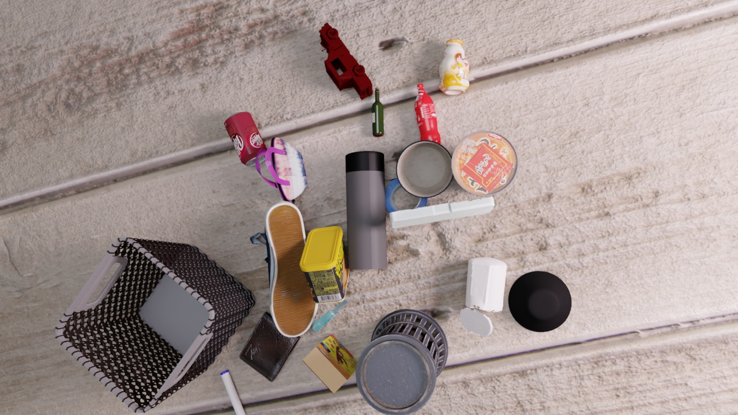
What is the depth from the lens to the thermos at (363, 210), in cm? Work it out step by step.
Edges: (365, 151), (368, 269)
True size across the line of sight ≈ 24.9 cm
Apparent size = sqrt((368 - 365)^2 + (269 - 151)^2) = 118 px
Focal length ≈ 530 px
Distance = focal length * true size / apparent size = 530 * 24.9 / 118 = 111.8 cm
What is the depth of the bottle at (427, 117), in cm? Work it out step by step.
Edges: (421, 83), (431, 141)
True size across the line of sight ≈ 12.3 cm
Apparent size = sqrt((431 - 421)^2 + (141 - 83)^2) = 59 px
Distance = focal length * true size / apparent size = 530 * 12.3 / 59 = 110.5 cm
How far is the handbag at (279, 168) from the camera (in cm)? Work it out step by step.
Edges: (260, 151), (301, 194)
True size across the line of sight ≈ 12.5 cm
Apparent size = sqrt((301 - 260)^2 + (194 - 151)^2) = 59 px
Distance = focal length * true size / apparent size = 530 * 12.5 / 59 = 112.3 cm
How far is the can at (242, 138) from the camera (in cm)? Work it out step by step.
Edges: (231, 115), (253, 165)
True size across the line of sight ≈ 12.1 cm
Apparent size = sqrt((253 - 231)^2 + (165 - 115)^2) = 55 px
Distance = focal length * true size / apparent size = 530 * 12.1 / 55 = 116.6 cm
